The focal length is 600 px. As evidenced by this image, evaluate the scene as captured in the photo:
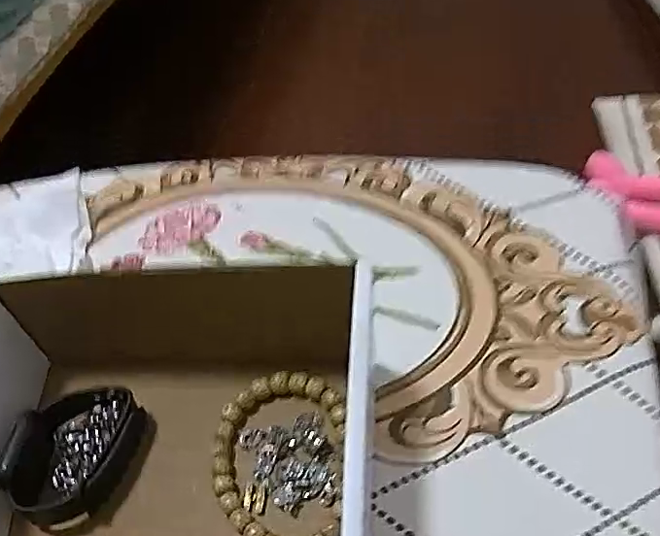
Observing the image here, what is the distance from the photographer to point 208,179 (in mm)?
373

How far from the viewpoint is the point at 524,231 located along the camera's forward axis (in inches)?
12.58

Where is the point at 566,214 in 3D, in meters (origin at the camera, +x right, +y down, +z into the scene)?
(0.133, -0.035, 0.326)

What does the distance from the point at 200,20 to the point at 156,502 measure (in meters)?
1.531

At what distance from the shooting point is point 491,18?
1.405m

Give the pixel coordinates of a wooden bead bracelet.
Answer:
[283,384]

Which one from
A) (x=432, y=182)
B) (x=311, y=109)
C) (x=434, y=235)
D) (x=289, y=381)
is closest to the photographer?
(x=289, y=381)

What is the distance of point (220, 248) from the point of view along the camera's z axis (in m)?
0.334

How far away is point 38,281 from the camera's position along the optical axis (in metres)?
0.244

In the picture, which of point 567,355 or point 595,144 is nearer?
point 567,355

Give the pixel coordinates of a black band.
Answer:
(76, 450)

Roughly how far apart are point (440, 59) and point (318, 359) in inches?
45.53

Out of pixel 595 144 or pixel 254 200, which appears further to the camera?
pixel 595 144

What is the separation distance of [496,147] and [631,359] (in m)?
0.862

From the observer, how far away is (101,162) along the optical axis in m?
1.154

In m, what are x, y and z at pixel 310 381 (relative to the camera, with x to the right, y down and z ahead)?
(-0.009, 0.049, 0.261)

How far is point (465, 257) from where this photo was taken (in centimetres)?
31.1

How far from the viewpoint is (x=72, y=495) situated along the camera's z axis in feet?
0.753

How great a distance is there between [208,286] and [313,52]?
1207 millimetres
